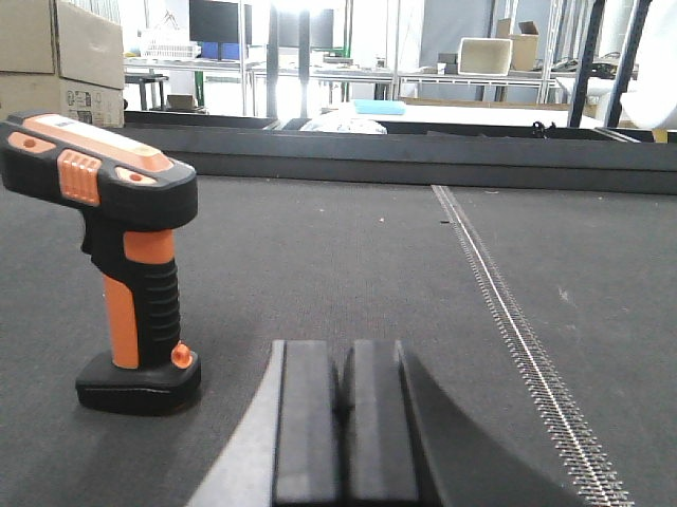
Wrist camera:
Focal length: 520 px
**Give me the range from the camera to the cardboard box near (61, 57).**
~92.6 cm

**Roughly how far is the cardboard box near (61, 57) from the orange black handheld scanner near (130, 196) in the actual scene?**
~79.5 cm

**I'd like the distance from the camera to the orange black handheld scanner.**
~28.7 cm

